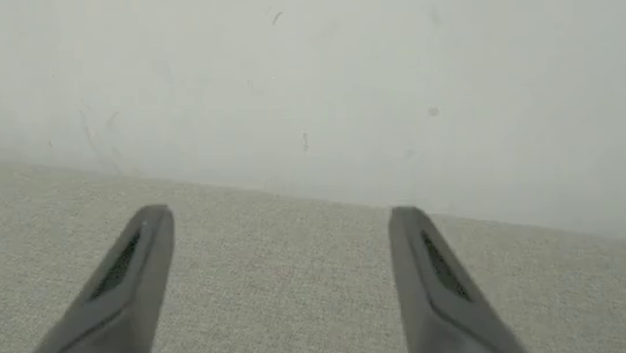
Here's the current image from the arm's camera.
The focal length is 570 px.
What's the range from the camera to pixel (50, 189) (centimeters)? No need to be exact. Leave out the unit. 48
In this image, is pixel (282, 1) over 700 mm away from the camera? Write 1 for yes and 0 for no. 0
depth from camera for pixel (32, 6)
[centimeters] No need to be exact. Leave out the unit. 58
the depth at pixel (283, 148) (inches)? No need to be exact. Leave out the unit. 24
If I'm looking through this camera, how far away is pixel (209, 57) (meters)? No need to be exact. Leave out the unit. 0.57
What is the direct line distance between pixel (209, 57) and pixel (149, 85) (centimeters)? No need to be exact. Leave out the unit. 8
